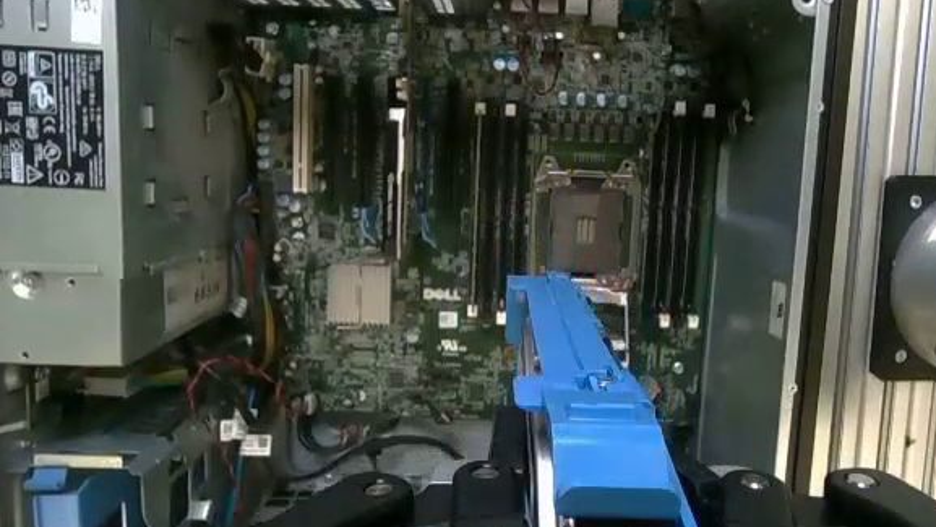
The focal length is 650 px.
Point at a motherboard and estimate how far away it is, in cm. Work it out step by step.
Pixel: (442, 154)
Opposite edges: (272, 208), (710, 211)
Apparent size = √((710 - 272)² + (211 - 208)²) = 438 px
Real size ≈ 31.1 cm
Distance from the camera = focal length · real size / apparent size = 650 · 31.1 / 438 = 46.2 cm
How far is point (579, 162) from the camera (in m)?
0.46
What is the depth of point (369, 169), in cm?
45.3
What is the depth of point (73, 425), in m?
0.35
